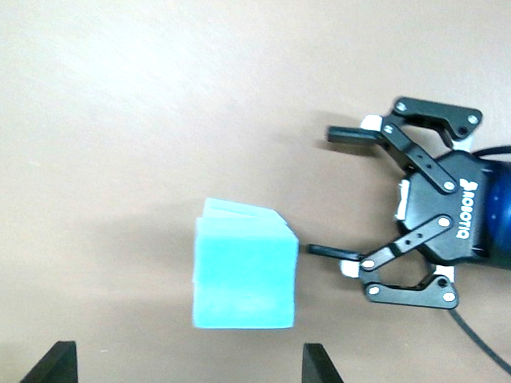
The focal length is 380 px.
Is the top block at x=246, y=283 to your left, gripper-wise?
no

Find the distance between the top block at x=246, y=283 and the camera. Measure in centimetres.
22.4 cm

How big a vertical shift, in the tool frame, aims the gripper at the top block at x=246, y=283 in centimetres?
up by 1.2 cm

